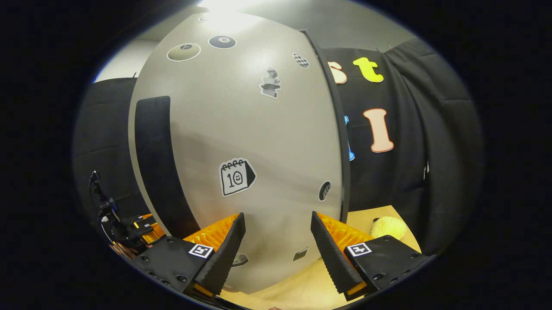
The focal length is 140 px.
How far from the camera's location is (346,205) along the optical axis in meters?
0.302

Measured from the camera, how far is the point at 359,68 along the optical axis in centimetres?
63.0

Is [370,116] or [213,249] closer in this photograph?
[213,249]

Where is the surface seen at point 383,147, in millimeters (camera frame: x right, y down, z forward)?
(636, -73, 639)

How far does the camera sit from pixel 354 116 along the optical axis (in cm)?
68.4

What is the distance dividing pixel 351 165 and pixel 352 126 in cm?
25.8

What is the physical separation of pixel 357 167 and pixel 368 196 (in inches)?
9.26

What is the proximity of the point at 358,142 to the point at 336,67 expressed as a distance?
606 millimetres

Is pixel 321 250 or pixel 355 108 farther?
pixel 355 108

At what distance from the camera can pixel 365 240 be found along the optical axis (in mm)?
70

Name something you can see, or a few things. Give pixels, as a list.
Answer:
- black handle strip (153,163)

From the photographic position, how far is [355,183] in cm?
71.2

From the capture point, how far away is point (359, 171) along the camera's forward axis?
70.0 centimetres

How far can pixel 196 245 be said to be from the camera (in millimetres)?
61

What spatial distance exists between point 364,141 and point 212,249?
84.6 cm

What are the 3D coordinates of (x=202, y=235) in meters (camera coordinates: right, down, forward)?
(-0.061, 0.071, 0.082)

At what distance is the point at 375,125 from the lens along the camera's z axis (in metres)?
0.644

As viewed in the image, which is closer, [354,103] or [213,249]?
[213,249]
